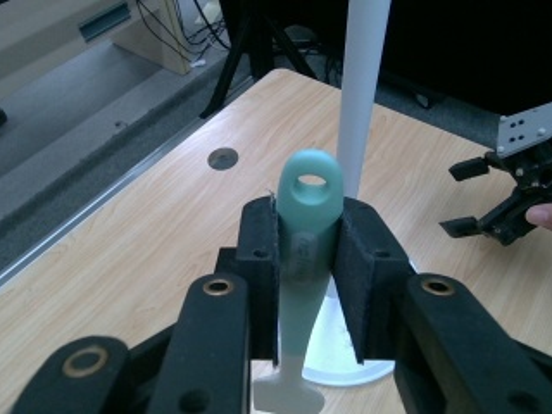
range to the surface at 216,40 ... 187 cm
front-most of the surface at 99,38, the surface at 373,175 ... The surface at 373,175
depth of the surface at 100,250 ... 51 cm
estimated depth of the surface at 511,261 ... 46 cm
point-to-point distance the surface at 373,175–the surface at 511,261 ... 20 cm
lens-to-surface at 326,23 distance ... 158 cm
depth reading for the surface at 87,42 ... 135 cm
